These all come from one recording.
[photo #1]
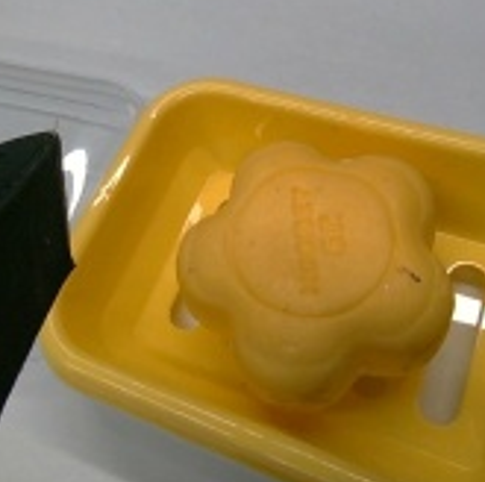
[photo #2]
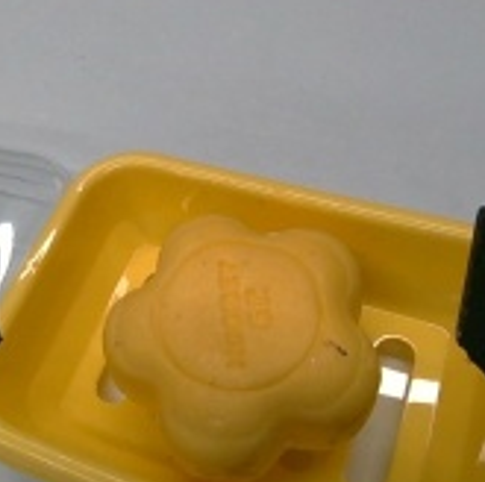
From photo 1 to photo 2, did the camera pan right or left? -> Right.
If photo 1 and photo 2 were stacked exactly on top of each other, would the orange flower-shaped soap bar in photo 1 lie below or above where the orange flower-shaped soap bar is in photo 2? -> Above.
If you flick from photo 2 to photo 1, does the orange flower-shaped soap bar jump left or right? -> Right.
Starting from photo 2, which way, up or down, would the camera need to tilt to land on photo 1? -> Down.
